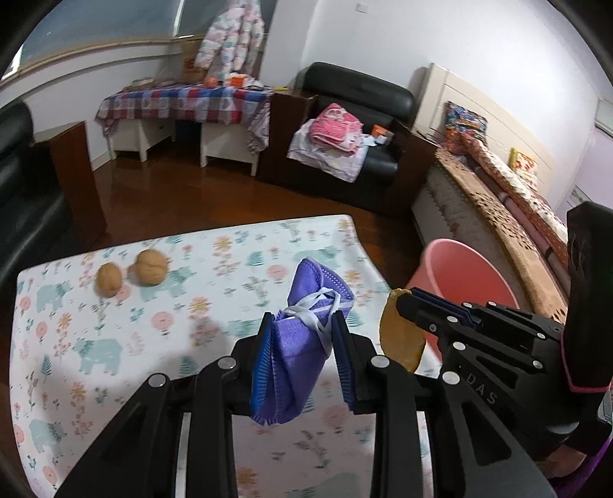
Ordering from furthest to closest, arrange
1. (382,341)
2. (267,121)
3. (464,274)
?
(267,121) > (464,274) > (382,341)

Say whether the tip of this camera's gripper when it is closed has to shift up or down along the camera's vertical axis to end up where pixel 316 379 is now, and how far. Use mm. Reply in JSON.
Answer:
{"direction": "down", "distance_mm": 29}

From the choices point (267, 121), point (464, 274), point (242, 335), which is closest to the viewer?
point (242, 335)

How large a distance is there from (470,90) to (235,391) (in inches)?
84.27

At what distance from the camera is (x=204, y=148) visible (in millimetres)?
1290

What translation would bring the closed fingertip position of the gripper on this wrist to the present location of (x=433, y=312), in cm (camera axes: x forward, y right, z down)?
(0.6, 8.5, -0.1)

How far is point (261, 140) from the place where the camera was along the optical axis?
1143 millimetres

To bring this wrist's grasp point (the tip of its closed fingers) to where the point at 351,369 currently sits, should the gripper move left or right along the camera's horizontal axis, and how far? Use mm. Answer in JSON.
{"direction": "right", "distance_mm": 18}

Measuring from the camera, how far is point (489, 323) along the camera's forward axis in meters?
0.12

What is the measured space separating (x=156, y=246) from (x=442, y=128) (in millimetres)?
1955

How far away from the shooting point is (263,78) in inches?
54.46

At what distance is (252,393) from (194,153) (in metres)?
1.84

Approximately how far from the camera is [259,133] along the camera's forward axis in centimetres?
111.4

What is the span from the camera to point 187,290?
0.23 m

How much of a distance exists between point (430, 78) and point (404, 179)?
0.95 m

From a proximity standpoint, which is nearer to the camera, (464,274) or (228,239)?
(228,239)

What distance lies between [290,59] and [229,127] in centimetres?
78.2

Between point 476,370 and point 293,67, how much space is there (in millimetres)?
1931

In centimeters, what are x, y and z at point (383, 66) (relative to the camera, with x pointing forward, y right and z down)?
(127.0, 60.1, -147.1)

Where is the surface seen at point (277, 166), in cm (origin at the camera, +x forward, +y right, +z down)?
(126.3, -15.1, -53.3)

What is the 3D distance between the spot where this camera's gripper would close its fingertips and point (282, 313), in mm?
14

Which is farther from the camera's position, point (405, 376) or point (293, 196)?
point (293, 196)

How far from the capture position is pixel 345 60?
1287mm

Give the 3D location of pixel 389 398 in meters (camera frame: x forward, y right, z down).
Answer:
(0.060, 0.026, 0.042)

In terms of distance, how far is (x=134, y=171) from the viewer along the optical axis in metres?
1.24

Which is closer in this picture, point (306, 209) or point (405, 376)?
point (405, 376)

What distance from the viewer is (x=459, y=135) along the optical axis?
1187mm
